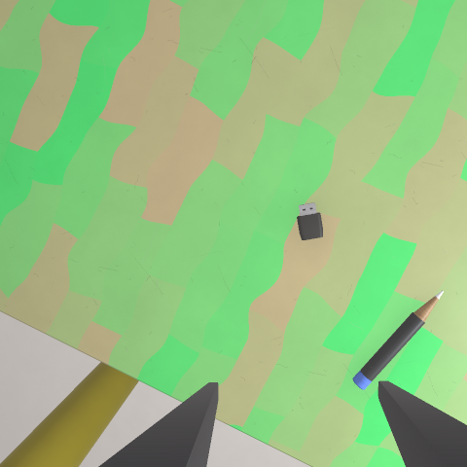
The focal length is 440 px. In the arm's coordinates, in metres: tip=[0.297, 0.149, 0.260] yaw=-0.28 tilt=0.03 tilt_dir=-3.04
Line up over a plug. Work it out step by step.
Plug: at (309, 222)
Where the gripper would land: (287, 270)
Gap right in the picture: about 0.019 m
Gap up in the picture: about 0.042 m
Picture right, in the arm's axes = (cos(yaw), sin(yaw)) = (cos(-0.28), sin(-0.28)) = (0.961, -0.276)
Picture up, in the arm's axes = (-sin(yaw), cos(yaw)) = (0.276, 0.961)
Move = gap right * picture right + gap up * picture up = 0.019 * (0.961, -0.276) + 0.042 * (0.276, 0.961) = (0.030, 0.035) m
Target = tip + move = (0.297, 0.149) + (0.030, 0.035) = (0.327, 0.184) m
Distance to move = sqrt(0.030^2 + 0.035^2) = 0.046 m
Lined up before the move (within 0.02 m)? 0.046 >= 0.02, so no
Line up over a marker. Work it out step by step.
Marker: at (394, 343)
Where the gripper would land: (287, 270)
Gap right in the picture: about 0.089 m
Gap up in the picture: about -0.061 m
Picture right, in the arm's axes = (cos(yaw), sin(yaw)) = (cos(-0.28), sin(-0.28)) = (0.961, -0.276)
Picture up, in the arm's axes = (-sin(yaw), cos(yaw)) = (0.276, 0.961)
Move = gap right * picture right + gap up * picture up = 0.089 * (0.961, -0.276) + (-0.061) * (0.276, 0.961) = (0.069, -0.083) m
Target = tip + move = (0.297, 0.149) + (0.069, -0.083) = (0.366, 0.066) m
Distance to move = sqrt(0.069^2 + (-0.083)^2) = 0.108 m
Lined up before the move (within 0.02 m)? 0.108 >= 0.02, so no
